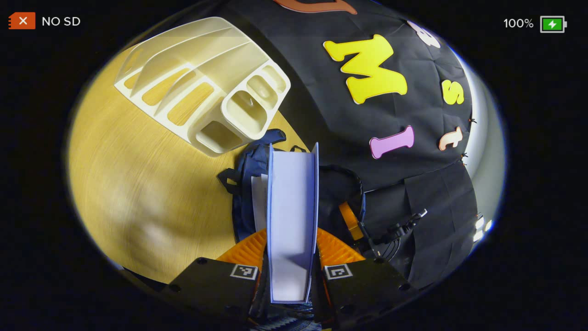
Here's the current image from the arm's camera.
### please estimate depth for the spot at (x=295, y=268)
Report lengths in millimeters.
96 mm

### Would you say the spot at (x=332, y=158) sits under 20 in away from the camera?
no

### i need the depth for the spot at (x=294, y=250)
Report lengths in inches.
4.0 in

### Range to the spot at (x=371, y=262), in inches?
2.4 in

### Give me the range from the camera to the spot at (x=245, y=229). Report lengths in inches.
12.0 in

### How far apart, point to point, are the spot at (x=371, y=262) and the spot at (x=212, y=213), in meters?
0.300 m

